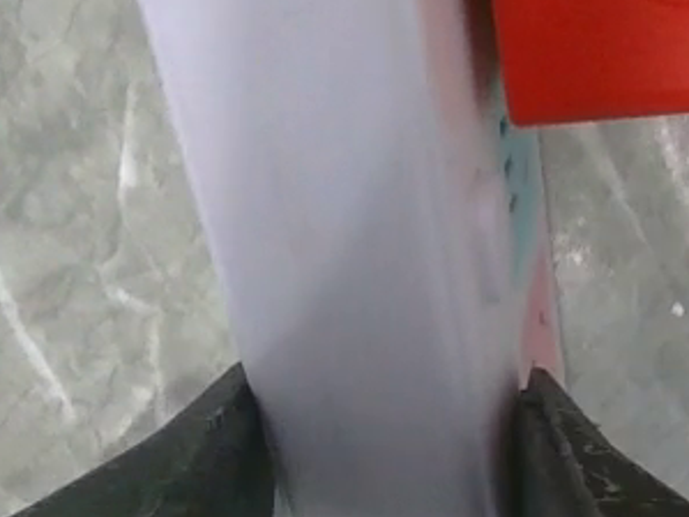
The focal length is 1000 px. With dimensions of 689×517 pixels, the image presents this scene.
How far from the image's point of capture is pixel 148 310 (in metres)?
0.217

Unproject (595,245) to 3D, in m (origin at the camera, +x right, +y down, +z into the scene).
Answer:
(0.050, -0.003, 0.194)

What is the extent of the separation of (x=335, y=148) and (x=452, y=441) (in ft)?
0.128

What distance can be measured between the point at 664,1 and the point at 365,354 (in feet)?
0.173

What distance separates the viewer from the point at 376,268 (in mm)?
113

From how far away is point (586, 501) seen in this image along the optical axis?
9.1 centimetres

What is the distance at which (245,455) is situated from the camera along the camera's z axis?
0.116m

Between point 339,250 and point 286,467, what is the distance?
3.2 cm

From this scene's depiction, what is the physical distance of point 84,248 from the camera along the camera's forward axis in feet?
0.697

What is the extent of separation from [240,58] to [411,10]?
0.019 m

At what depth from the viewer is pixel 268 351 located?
12.2cm

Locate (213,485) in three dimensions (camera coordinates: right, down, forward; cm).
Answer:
(-1.3, 2.3, 10.0)

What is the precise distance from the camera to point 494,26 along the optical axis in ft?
0.405

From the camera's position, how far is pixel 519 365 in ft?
0.438

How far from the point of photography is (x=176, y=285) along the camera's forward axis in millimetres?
213

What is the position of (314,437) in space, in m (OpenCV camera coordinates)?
(-0.003, 0.022, 0.126)

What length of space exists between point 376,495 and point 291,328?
2.5cm
